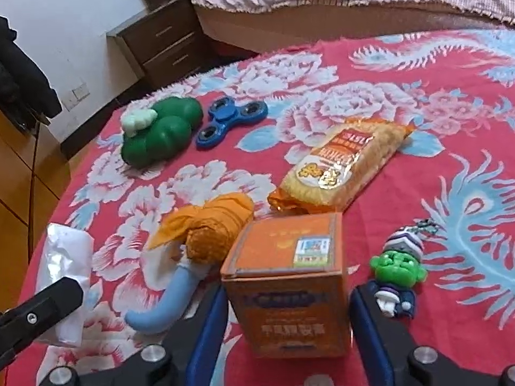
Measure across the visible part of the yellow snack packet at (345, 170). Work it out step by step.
Actual span ≈ 4.0 cm
Edges: (318, 145), (364, 187)
Span in the image = √((364 − 318)² + (187 − 145)²) = 62 px
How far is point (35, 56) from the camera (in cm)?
126.9
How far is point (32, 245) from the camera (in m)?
0.68
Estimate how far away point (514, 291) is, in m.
0.13
